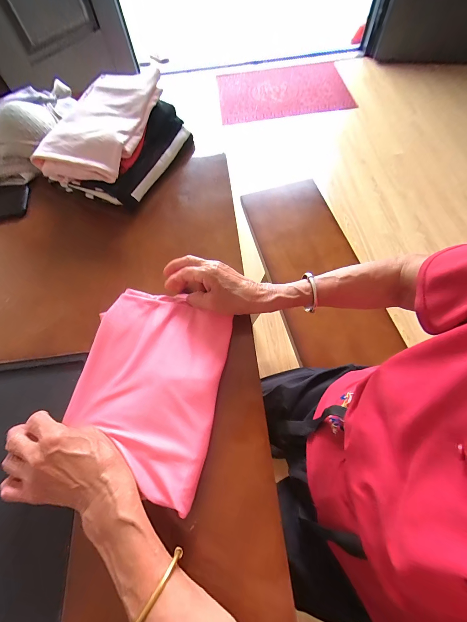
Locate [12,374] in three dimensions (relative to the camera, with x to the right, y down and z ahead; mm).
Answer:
(-307, 88, 369)

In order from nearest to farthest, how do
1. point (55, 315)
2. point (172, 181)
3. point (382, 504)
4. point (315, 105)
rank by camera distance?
point (382, 504), point (55, 315), point (172, 181), point (315, 105)

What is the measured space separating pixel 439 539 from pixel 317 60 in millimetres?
2813

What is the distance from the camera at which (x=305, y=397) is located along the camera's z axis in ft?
1.660

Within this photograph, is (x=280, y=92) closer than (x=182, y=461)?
No

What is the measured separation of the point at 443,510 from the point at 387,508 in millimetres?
64

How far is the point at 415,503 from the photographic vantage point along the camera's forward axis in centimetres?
23.1

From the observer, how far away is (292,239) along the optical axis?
0.751 metres

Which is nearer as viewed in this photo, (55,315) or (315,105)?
(55,315)

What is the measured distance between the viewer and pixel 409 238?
4.088 feet

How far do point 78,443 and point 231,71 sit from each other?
8.506 feet

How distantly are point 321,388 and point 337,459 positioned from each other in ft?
0.549

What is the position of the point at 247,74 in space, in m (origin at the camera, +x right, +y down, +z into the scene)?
(0.112, -1.839, 2.066)

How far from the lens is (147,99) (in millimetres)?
475

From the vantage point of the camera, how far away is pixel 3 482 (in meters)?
0.277

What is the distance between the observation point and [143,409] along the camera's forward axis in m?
0.307

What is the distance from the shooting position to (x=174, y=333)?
343mm

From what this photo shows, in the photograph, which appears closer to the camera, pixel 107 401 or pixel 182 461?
pixel 182 461

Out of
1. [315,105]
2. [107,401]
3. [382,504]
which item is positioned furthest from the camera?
[315,105]

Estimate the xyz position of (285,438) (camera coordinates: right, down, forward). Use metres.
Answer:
(0.095, 0.234, 0.487)

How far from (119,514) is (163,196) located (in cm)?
47.9

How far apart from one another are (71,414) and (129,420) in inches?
3.06

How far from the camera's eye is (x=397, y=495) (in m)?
0.251
